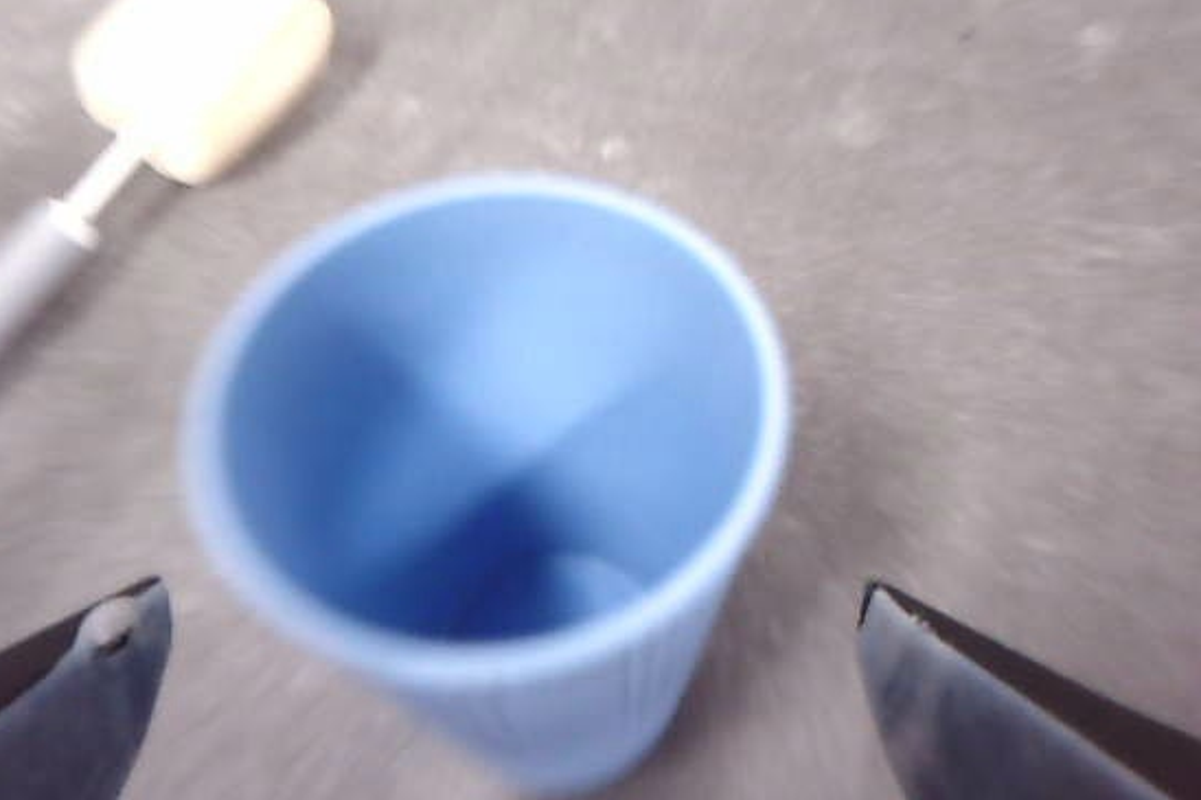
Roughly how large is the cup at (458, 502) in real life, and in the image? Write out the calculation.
Real size: about 7.9 cm
Endpoints: (350, 667), (652, 207)
Size in the image = sqrt((652 - 350)^2 + (667 - 207)^2) = 550 px
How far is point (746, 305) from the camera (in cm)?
13.8
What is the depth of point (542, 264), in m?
0.16
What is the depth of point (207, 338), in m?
0.29
